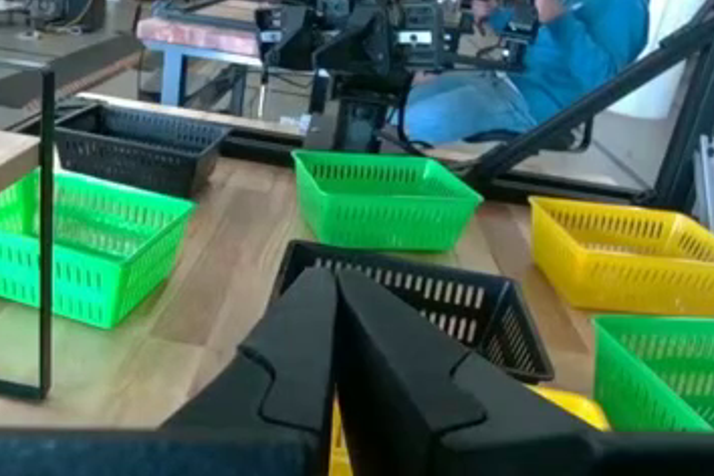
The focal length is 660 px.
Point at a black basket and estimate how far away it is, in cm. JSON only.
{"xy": [470, 303], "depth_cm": 47.1}
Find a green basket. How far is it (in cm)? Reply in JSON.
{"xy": [382, 202], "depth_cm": 57.6}
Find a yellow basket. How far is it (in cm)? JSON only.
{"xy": [636, 261], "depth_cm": 51.4}
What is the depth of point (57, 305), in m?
0.421
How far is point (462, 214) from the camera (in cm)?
59.7
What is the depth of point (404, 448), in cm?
6.8
